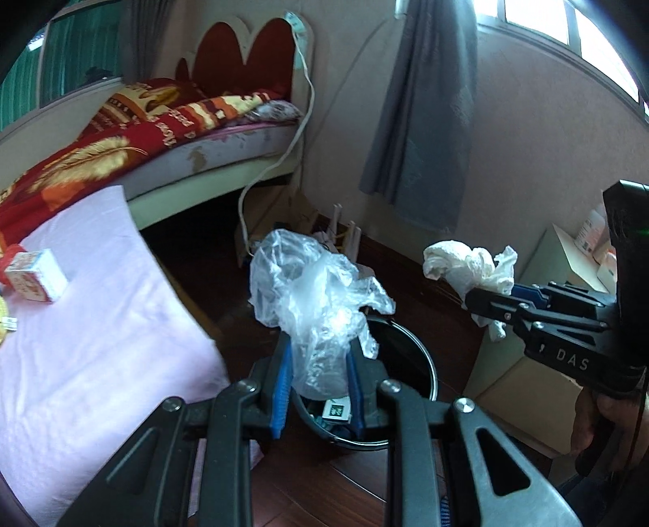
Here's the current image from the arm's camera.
closer to camera (point 468,296 vs point 256,479): point 468,296
depth excess of point 329,382 over point 259,420: 4.8 centimeters
measured distance point 449,270 to point 329,382: 12.5 centimeters
lens-to-point 407,142 distance: 52.5 centimeters
